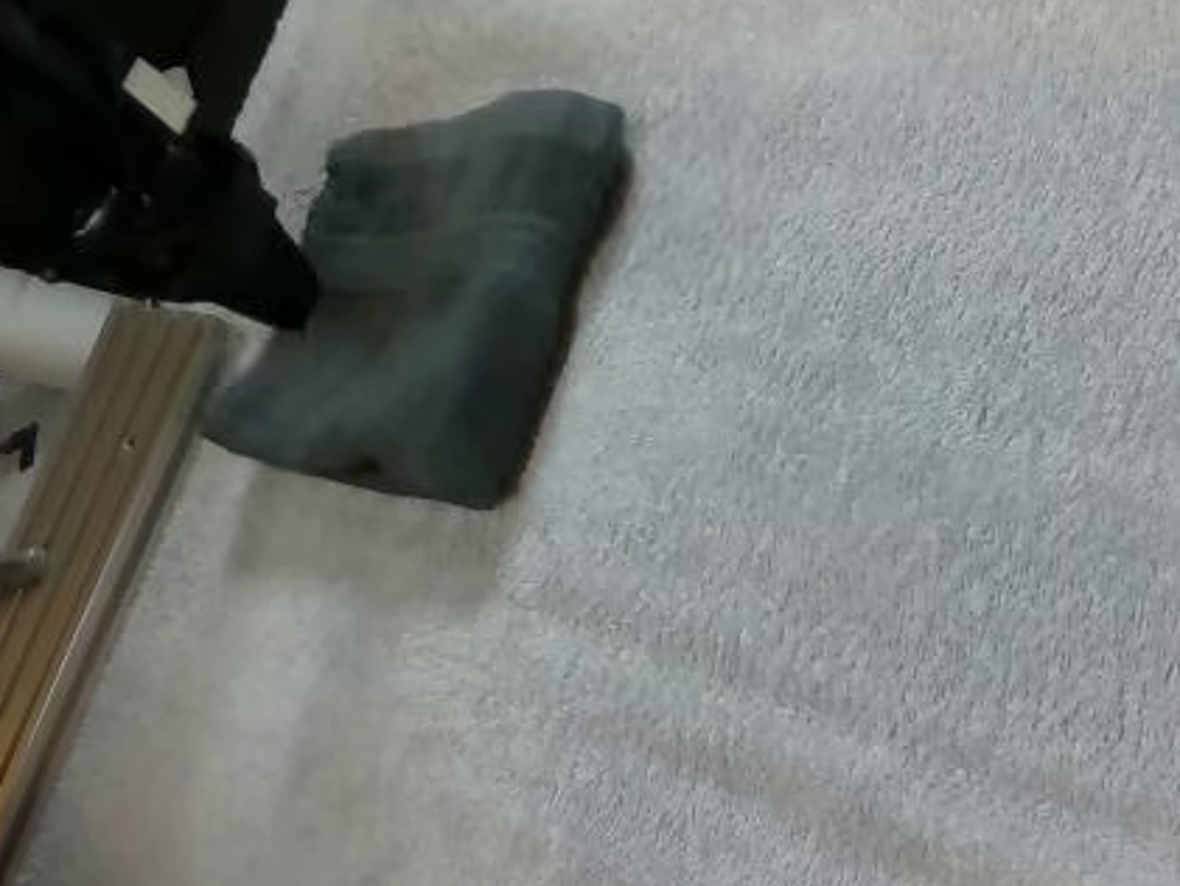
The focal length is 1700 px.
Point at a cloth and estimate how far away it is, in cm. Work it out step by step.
Position in the image: (458, 231)
Edges: (353, 480), (484, 107)
Size in pixels = √((484 − 353)² + (480 − 107)²) = 395 px
Real size ≈ 14.8 cm
Depth = focal length × real size / size in pixels = 1700 × 14.8 / 395 = 63.7 cm
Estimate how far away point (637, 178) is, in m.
0.614
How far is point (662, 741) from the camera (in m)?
0.521
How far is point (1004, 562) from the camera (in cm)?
47.5
